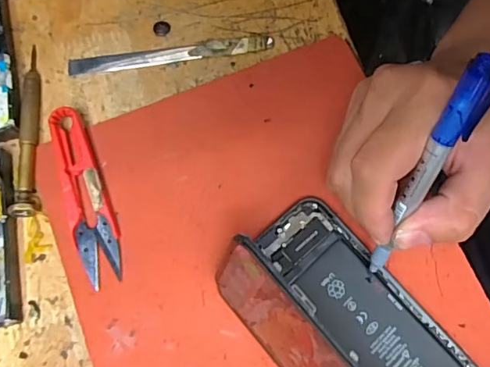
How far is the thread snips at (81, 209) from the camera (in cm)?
27.1
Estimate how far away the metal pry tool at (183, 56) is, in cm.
30.9
